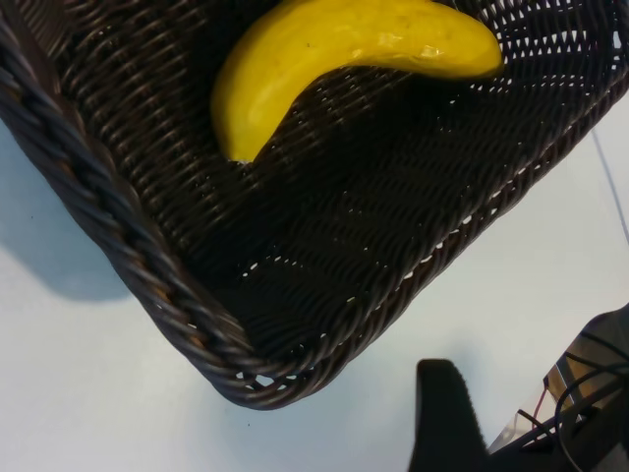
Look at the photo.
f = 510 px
Input: The basket located at (148, 265) and the banana located at (324, 48): distance (metres)?
Output: About 0.087 m
Input: Tell which is farther away: the banana located at (324, 48) or the basket located at (148, 265).
Output: The banana
Input: What depth would a depth sensor at the camera report for the spot at (286, 374) (metres)?
Output: About 0.124 m
Input: What is the distance between the camera and the spot at (481, 276) (metres)?
Output: About 0.279 m
Input: Estimate how far from the lens the spot at (311, 365) is. Report lengths in metres.
Output: About 0.126 m
Input: From the camera's viewpoint, is the spot at (140, 377) closer in than the spot at (602, 190)?
Output: Yes
